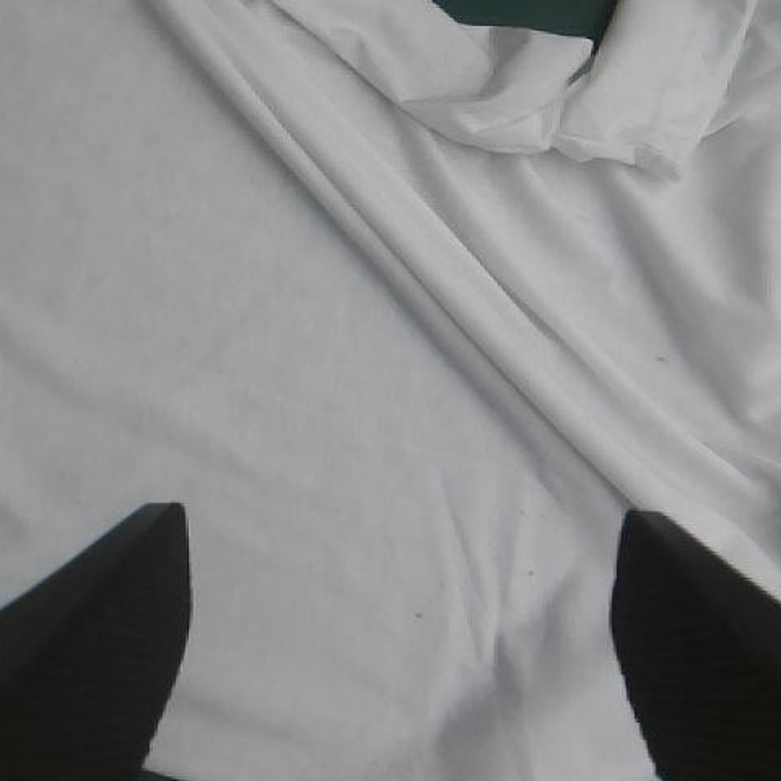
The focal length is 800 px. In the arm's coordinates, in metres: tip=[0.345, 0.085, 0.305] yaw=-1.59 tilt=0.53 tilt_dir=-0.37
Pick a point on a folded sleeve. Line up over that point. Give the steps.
Folded sleeve: at (578, 90)
Spot straight below the gripper: (290, 493)
Offset right in the image: about 0.125 m
Offset up in the image: about 0.187 m
Image right, in the arm's axes = (cos(yaw), sin(yaw)) = (cos(-1.59), sin(-1.59)) = (-0.019, -1.000)
Image up, in the arm's axes = (-sin(yaw), cos(yaw)) = (1.000, -0.019)
Move = offset right * image right + offset up * image up = 0.125 * (-0.019, -1.000) + 0.187 * (1.000, -0.019) = (0.185, -0.129) m
New position = tip + move = (0.345, 0.085) + (0.185, -0.129) = (0.530, -0.044) m
Length of the move = sqrt(0.185^2 + (-0.129)^2) = 0.226 m
Lined up to begin with (within 0.02 m)? 0.226 >= 0.02, so no
